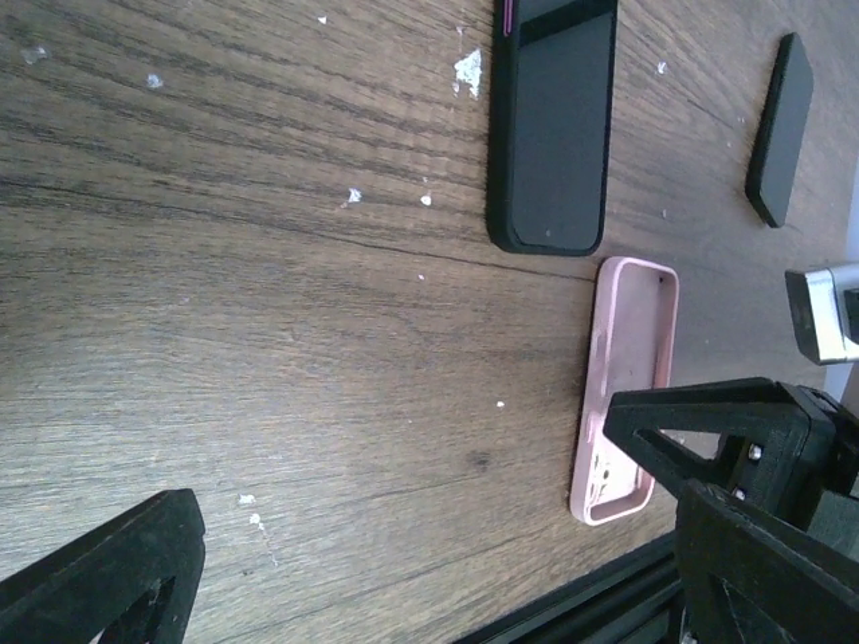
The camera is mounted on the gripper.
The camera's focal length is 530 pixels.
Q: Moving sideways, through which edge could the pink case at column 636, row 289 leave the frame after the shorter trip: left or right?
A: right
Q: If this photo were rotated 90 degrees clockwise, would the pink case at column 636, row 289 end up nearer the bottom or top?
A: bottom
